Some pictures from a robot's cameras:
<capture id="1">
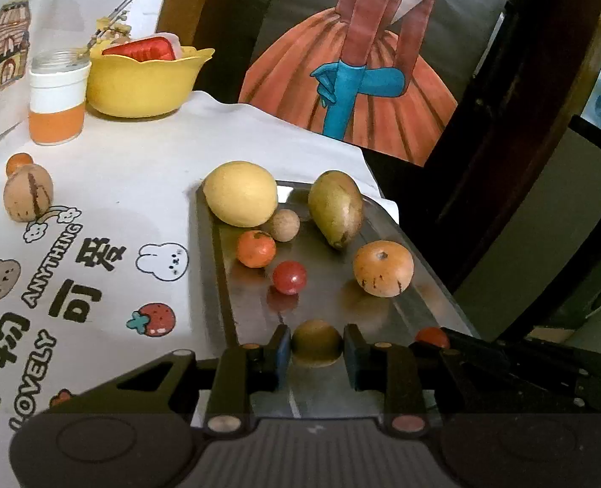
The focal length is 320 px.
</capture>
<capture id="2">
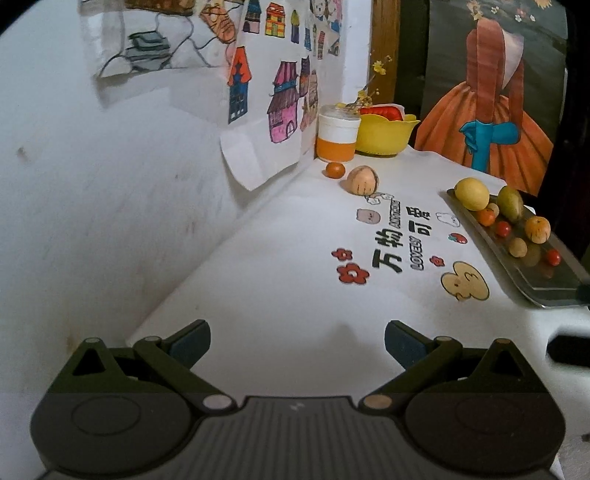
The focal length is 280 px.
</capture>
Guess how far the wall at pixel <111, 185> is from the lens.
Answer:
14 cm
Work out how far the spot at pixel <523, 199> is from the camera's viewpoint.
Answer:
82 cm
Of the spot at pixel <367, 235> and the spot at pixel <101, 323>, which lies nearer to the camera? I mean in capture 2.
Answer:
The spot at pixel <101, 323>
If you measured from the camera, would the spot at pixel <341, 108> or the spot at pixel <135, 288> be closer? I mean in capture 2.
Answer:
The spot at pixel <135, 288>
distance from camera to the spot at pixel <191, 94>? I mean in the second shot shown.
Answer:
18 cm
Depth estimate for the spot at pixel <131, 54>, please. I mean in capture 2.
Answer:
11 cm
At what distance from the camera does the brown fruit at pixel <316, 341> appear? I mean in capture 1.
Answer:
15 cm
